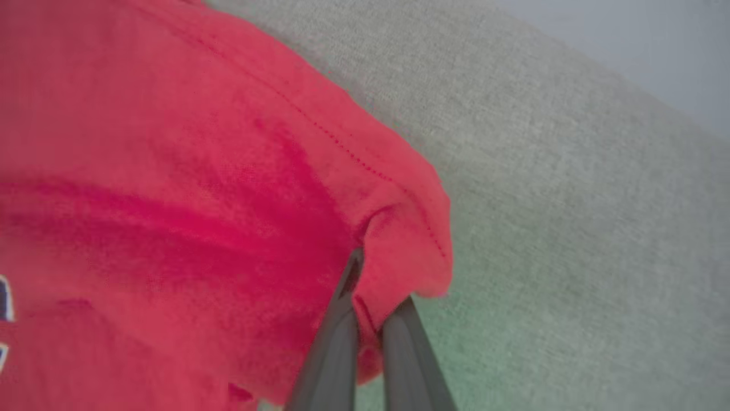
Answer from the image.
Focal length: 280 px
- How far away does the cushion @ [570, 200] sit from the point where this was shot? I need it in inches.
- Approximately 5.9 in.
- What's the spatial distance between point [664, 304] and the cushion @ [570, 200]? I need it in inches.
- I get 3.1 in.
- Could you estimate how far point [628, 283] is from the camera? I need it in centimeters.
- Close to 14.8 cm.
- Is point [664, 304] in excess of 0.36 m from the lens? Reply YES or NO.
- NO
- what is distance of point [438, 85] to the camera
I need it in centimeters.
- Looks like 15.3 cm.
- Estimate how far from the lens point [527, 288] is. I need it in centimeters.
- It's about 14.3 cm away.
